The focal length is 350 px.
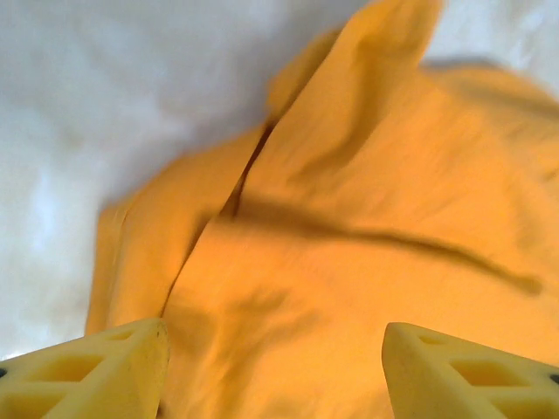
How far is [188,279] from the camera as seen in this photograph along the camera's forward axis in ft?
0.560

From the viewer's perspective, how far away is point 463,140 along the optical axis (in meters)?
0.182

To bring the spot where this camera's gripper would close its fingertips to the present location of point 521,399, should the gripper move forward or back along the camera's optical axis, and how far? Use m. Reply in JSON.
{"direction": "back", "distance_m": 0.035}

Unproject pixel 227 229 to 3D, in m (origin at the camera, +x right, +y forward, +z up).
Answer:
(-0.023, 0.172, -0.008)

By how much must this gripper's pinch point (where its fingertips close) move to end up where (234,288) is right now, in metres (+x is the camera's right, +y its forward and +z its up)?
(-0.021, 0.082, -0.005)

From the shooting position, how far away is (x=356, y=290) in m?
0.190

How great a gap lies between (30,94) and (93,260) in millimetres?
85

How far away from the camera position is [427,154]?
18.3 cm

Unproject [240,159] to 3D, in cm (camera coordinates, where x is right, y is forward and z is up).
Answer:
(-1.7, 18.2, 2.8)

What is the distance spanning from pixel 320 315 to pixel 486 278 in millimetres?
111

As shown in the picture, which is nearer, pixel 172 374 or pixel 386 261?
pixel 172 374

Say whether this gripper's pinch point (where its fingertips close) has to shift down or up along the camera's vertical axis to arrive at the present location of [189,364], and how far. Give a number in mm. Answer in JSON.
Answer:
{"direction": "down", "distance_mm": 42}

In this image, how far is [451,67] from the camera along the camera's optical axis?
23.8 centimetres

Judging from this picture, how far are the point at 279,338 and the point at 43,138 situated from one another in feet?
0.502

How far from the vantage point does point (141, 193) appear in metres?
0.174

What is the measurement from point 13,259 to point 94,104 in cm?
8.5

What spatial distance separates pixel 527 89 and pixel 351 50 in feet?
0.460

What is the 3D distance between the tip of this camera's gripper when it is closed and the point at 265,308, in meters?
0.086

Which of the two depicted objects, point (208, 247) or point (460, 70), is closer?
point (208, 247)

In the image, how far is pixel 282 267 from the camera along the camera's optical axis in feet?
0.580

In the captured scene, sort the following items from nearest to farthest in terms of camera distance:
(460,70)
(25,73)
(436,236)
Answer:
(25,73) < (436,236) < (460,70)

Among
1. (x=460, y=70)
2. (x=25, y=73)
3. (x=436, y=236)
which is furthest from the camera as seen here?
(x=460, y=70)

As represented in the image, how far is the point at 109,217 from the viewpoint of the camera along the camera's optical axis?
171 mm

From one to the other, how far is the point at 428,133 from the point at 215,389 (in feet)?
0.567

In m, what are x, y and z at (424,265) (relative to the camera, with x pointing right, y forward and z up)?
(0.089, 0.201, -0.031)

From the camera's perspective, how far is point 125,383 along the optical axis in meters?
0.068

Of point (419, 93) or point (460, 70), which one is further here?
point (460, 70)
